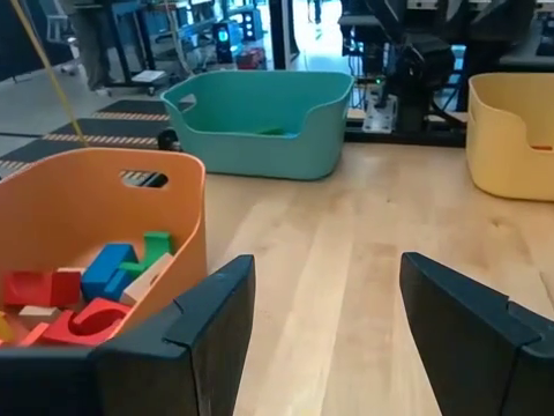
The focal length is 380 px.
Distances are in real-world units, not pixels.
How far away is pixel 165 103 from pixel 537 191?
507mm

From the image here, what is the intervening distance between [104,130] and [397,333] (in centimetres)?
348.0

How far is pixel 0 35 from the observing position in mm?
4518

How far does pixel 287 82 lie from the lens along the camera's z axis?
0.641 metres

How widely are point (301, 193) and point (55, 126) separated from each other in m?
3.665

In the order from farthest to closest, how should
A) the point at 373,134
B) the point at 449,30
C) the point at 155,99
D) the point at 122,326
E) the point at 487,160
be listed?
the point at 155,99 > the point at 373,134 > the point at 487,160 > the point at 449,30 > the point at 122,326

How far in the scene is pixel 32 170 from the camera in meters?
0.374

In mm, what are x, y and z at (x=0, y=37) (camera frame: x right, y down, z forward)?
(-3249, -2004, 4524)

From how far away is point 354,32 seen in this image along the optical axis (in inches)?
41.58

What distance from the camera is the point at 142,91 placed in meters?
4.307

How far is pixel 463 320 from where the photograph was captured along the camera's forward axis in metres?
0.072

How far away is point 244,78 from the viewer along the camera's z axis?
2.174 ft

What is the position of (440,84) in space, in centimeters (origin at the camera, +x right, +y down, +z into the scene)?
(26.2, -19.7, 58.8)

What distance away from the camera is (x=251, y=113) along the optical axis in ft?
2.265

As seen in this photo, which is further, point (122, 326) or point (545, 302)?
point (545, 302)

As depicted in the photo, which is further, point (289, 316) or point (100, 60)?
point (100, 60)

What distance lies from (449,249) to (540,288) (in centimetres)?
9.1
